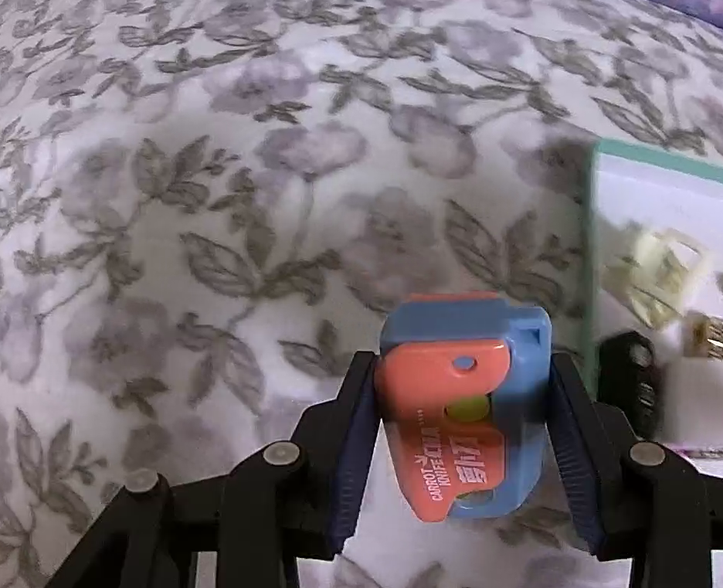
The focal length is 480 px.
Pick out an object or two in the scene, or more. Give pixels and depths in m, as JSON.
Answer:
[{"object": "blue-and-orange carrot knife", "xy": [465, 409], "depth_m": 0.101}, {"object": "floral bedspread", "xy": [168, 146], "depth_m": 0.294}]

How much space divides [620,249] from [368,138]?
0.169 metres

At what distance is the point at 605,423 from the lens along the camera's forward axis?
0.264 ft

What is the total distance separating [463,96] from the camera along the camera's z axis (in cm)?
29.5

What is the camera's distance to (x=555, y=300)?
24.1 cm

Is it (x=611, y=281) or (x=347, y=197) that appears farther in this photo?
(x=347, y=197)

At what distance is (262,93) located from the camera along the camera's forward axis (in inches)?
12.10

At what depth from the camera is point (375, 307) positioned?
9.67 inches

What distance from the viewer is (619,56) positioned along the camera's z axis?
31.3 centimetres

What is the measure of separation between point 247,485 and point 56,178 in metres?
0.320

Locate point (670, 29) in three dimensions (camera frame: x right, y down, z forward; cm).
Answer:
(28.7, -25.2, 32.9)

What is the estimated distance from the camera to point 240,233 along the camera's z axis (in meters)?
0.266

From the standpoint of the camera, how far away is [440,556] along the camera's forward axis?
0.647 feet

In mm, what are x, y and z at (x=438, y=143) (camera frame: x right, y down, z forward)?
(47, -94, 283)

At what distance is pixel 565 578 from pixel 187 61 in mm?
421

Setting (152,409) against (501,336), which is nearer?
(501,336)

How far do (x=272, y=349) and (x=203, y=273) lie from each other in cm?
6.1

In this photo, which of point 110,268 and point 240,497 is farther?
point 110,268
